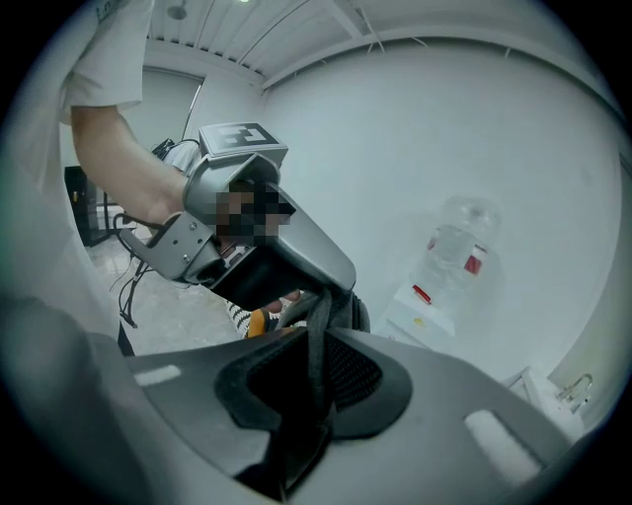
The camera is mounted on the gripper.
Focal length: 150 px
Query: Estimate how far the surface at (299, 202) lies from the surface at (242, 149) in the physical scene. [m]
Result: 1.266 m
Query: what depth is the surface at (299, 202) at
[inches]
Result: 51.5 in
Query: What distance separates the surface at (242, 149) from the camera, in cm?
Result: 10.5 cm
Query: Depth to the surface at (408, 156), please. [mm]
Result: 689 mm
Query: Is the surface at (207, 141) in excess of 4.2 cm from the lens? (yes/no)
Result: Yes
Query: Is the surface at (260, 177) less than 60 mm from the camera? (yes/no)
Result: No
